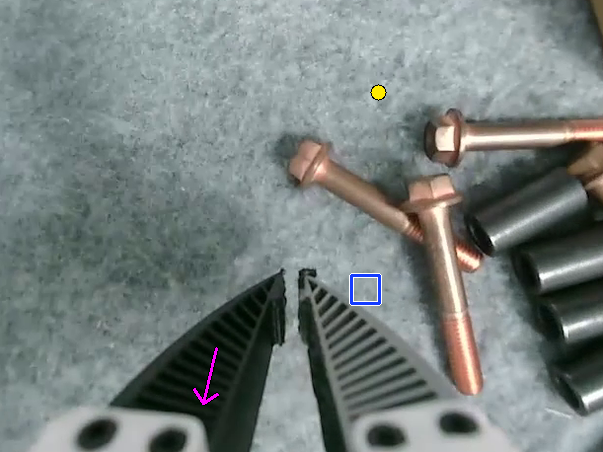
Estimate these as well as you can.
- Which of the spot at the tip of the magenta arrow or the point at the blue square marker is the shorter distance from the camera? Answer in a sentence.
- The spot at the tip of the magenta arrow is nearer the lens.
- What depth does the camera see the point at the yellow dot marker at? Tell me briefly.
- Somewhere near 16.1 cm.
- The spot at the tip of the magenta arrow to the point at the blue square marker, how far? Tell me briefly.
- approx 8.0 cm
